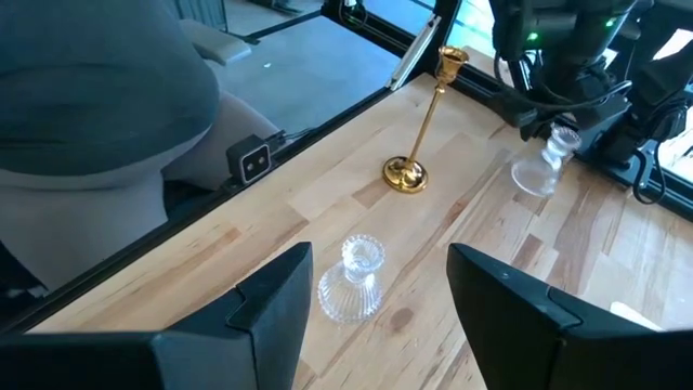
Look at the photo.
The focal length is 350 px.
1. How far is point [631, 220] to point [53, 200]?
(A) 34.2 in (B) 19.6 in
(A)
2. How far is point [5, 254] to point [131, 226]?
(A) 3.4 in (B) 1.6 in (C) 7.5 in
(C)
3. How far is point [257, 173] to point [23, 246]?
(A) 29.4 in (B) 4.3 in (C) 8.1 in (D) 15.5 in
(D)
4. Between point [23, 246] and point [257, 173], which is nearer the lens?
(A) point [257, 173] (B) point [23, 246]
(A)
